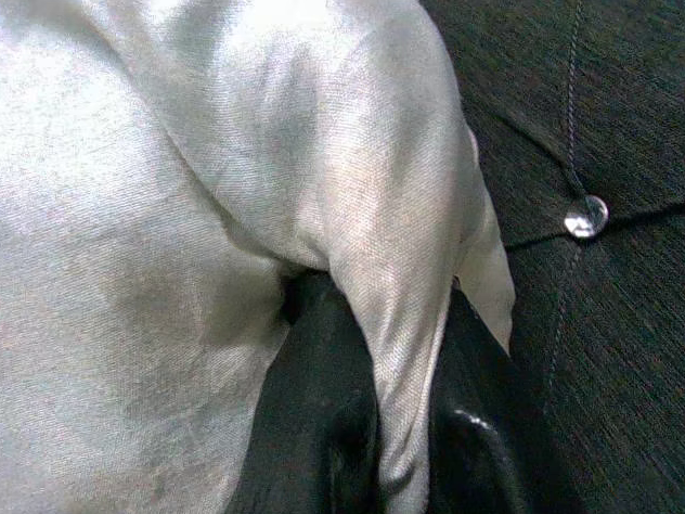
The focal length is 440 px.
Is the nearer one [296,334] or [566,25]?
[296,334]

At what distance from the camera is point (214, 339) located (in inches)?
3.04

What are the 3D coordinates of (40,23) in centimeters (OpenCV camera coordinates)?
(-5.6, -4.3, 8.1)

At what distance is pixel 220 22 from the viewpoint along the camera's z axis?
0.072 metres

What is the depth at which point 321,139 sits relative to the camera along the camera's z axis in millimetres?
68

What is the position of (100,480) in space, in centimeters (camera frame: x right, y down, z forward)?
(-4.0, 3.7, 7.2)

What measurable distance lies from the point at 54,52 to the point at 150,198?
0.036 m

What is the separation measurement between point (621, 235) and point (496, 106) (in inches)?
3.74

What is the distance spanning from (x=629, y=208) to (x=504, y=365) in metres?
0.153

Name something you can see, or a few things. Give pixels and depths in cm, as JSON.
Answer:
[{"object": "dark tufted headboard", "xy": [579, 161], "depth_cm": 19.4}]

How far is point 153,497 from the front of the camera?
0.242ft

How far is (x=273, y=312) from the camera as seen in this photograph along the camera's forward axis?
0.081 metres

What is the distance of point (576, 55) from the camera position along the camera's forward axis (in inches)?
7.66

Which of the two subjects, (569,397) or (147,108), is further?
(569,397)

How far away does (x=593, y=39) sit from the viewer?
0.616 ft

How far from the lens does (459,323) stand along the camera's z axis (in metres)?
0.063
